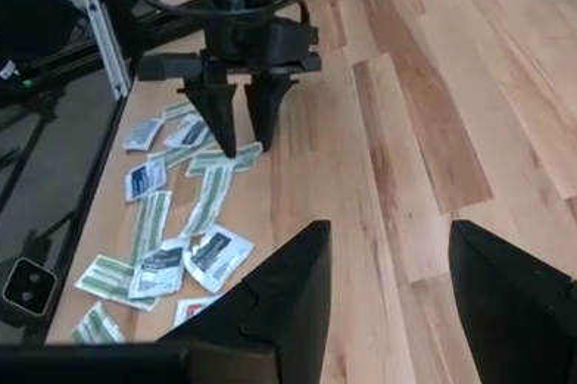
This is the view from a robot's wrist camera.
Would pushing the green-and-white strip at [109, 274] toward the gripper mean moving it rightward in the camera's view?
yes
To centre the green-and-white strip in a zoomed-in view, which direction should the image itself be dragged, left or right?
right
